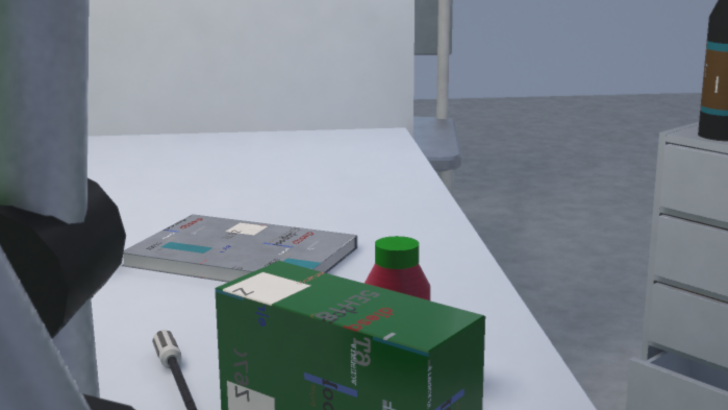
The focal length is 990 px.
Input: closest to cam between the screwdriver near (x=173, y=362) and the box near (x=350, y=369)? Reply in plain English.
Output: The box is closest.
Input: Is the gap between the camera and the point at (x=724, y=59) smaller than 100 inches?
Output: Yes
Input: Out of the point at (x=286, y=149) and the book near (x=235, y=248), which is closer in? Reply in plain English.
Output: The book near (x=235, y=248) sits closer.
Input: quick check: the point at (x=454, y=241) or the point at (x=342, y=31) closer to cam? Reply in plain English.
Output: The point at (x=454, y=241), I think.
